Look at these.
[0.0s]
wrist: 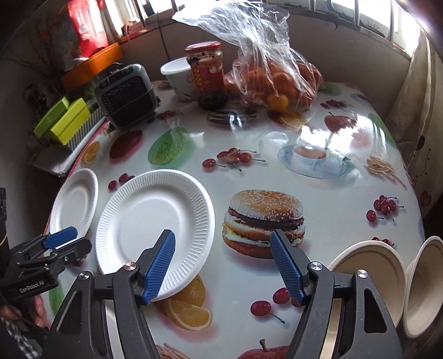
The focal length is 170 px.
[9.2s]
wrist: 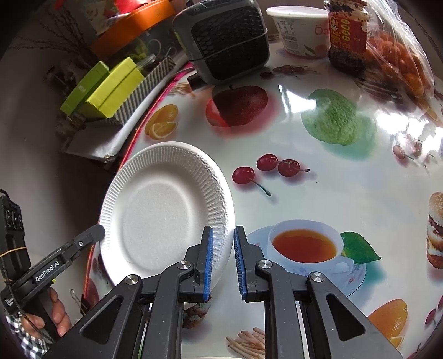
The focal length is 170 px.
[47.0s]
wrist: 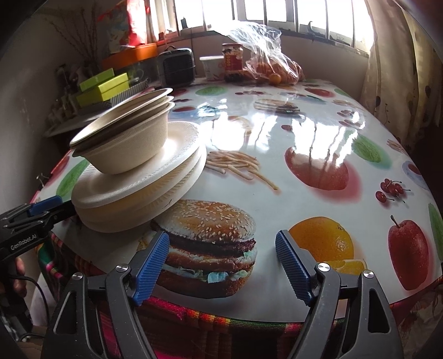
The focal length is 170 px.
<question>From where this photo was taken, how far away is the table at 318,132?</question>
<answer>224 mm from the camera.</answer>
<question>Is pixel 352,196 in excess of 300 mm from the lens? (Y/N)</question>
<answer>N</answer>
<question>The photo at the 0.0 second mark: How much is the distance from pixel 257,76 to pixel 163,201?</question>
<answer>Roughly 266 mm.</answer>
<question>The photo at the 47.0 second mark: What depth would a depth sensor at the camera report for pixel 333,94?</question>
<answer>Maybe 375 mm.</answer>
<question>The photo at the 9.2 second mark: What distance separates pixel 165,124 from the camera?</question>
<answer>Pixel 165,124 sits about 232 mm away.</answer>
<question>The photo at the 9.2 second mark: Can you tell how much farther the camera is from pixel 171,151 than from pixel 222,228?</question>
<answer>The gap is 43 mm.</answer>
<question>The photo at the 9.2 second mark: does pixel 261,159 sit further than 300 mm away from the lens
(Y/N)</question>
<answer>N</answer>
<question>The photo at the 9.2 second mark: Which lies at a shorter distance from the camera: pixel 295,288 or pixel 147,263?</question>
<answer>Pixel 295,288.</answer>
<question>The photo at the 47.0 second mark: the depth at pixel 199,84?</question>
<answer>Its depth is about 470 mm.</answer>
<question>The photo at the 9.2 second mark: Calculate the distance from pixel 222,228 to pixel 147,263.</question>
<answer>I'd say 90 mm.</answer>
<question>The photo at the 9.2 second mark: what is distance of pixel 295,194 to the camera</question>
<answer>131 mm from the camera.</answer>
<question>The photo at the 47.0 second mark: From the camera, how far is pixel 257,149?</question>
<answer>200 mm, roughly.</answer>
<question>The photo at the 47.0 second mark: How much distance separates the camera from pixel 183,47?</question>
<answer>It's about 607 mm away.</answer>
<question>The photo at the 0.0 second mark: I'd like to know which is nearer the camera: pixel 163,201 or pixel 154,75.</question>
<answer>Pixel 163,201 is closest.</answer>
